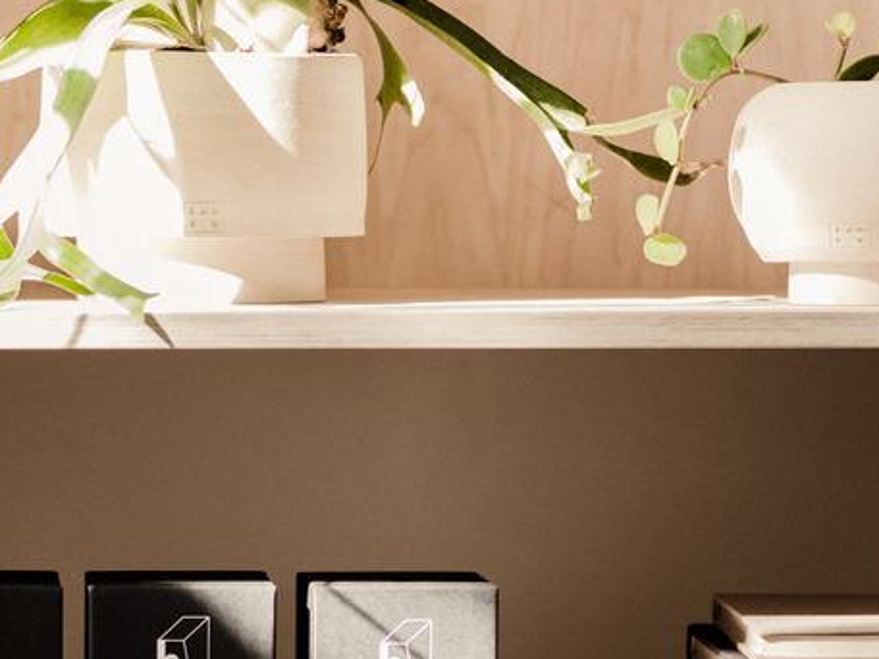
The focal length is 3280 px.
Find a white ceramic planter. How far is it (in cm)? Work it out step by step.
Pixel: (218, 174)
Opposite edges: (49, 209), (367, 147)
Size in pixels = √((367 - 49)² + (209 - 147)²) = 324 px
Real size ≈ 14.2 cm
Depth = focal length · real size / size in pixels = 3280 · 14.2 / 324 = 143.8 cm
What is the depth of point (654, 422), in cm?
168.5
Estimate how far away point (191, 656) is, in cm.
144.2
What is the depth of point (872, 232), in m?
1.456
